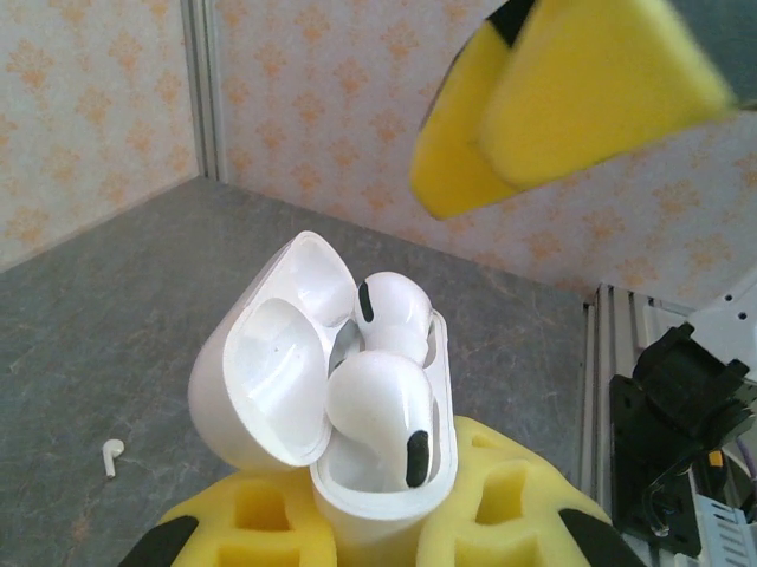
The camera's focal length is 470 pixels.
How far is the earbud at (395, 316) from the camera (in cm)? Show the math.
Real span ≈ 1.5 cm
Opposite edges: (354, 308), (430, 323)
Span in pixels = √((430 − 354)² + (323 − 308)²) = 77 px
Distance = focal length × real span / span in pixels = 470 × 1.5 / 77 = 9.2 cm
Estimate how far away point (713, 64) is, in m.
0.074
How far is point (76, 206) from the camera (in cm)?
66.5
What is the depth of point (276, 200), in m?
0.825
